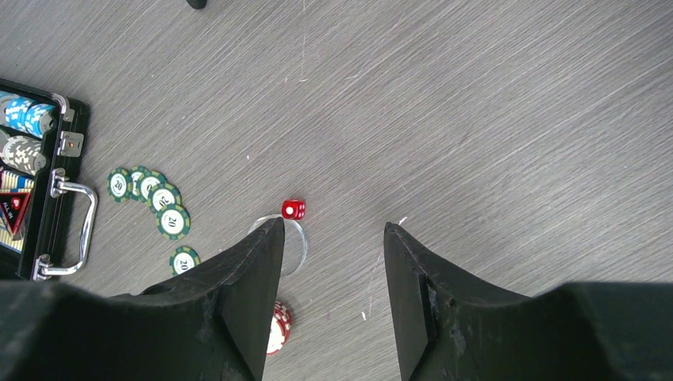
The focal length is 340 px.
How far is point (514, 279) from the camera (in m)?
0.29
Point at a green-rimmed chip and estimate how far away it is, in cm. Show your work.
Position in the image: (174, 221)
Edge pixels: (173, 204), (173, 239)
Size in pixels = 239 - 204 = 35 px
Real size ≈ 3.9 cm
Distance = focal length · real size / size in pixels = 340 · 3.9 / 35 = 37.9 cm
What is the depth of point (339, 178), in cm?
32.8
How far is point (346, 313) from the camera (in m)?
0.33
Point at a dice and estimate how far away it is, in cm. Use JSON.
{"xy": [293, 210], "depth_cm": 32.2}
